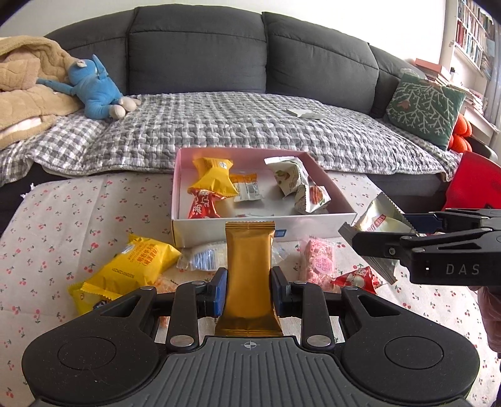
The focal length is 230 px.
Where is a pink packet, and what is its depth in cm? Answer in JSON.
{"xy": [318, 261], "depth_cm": 25.5}
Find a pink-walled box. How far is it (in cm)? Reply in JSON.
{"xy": [305, 226], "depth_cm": 30.0}
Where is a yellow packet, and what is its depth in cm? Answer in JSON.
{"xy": [214, 177], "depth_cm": 33.0}
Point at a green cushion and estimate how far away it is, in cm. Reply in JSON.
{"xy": [423, 110], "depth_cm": 79.6}
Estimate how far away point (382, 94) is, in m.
0.958
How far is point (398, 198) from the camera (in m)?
0.653
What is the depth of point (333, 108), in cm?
88.9
